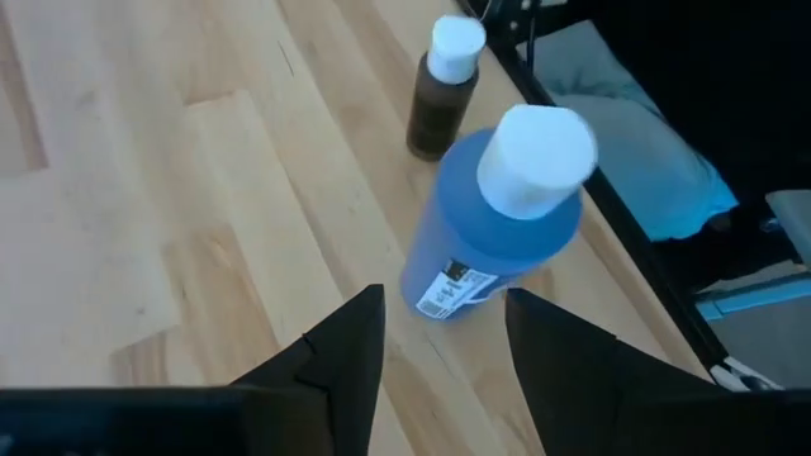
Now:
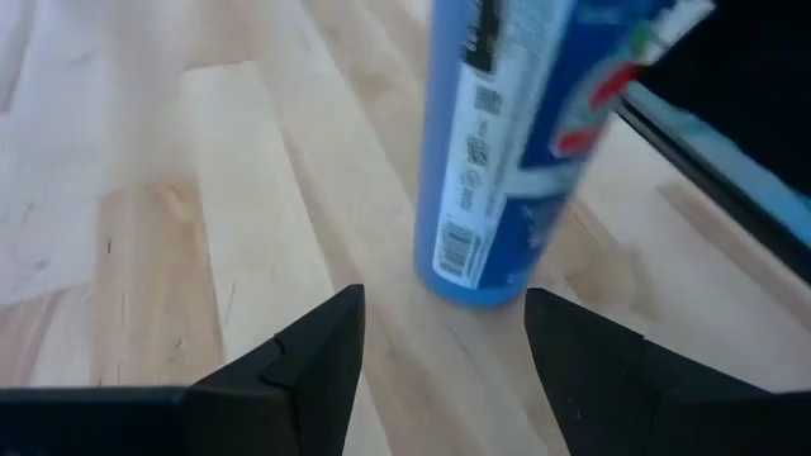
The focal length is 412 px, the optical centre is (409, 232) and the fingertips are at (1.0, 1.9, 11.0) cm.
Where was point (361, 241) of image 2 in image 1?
[363, 274]
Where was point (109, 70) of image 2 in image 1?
[117, 111]
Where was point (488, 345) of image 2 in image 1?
[457, 354]
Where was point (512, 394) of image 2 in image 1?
[474, 392]
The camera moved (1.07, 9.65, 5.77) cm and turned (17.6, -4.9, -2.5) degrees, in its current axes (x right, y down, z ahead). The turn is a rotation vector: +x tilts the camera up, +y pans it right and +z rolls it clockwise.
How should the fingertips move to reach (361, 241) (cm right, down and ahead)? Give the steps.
Match in image 1: (363, 274)
Lens distortion: small
With the camera's turn undone = (363, 274) rotated by (-17.6, 4.9, 2.5) degrees = (392, 408)
Parallax in y = 408 - 241 = 167 px
Pixels from centre = 408 - 232 = 176 px
Depth = (focal length × move down - pixels from centre × move ahead) / parallax = (412 × 9.65 - 176 × 5.77) / 167 = (3975.8 - 1015.52) / 167 = 2960.28 / 167 = 17.7 cm
Right of the camera = (x - centre x) × depth / focal length = (361 - 409) × 17.7 / 412 = -2.1 cm
Down from the camera = (y - centre y) × depth / focal length = (241 - 232) × 17.7 / 412 = 0.4 cm
From the fingertips = (right, down, depth) - fingertips = (-2.1, 0.4, 17.7) - (1.0, 1.9, 11.0) = (-3.1, -1.5, 6.7) cm
Would closing now pinch that exact spot? no
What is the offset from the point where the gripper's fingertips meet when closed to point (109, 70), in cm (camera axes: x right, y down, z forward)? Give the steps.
Match in image 1: (117, 111)
Lens distortion: small
With the camera's turn undone = (117, 111) rotated by (-17.6, 4.9, 2.5) degrees = (180, 233)
Parallax in y = 233 - 70 = 163 px
Pixels from centre = 233 - 232 = 1 px
Depth = (focal length × move down - pixels from centre × move ahead) / parallax = (412 × 9.65 - 1 × 5.77) / 163 = (3975.8 - 5.77) / 163 = 3970.03 / 163 = 24.4 cm
Right of the camera ≈ -18.0 cm
Down from the camera ≈ -9.7 cm
From the fingertips = (right, down, depth) - fingertips = (-18.0, -9.7, 24.4) - (1.0, 1.9, 11.0) = (-19.0, -11.6, 13.4) cm
Would closing now pinch that exact spot? no
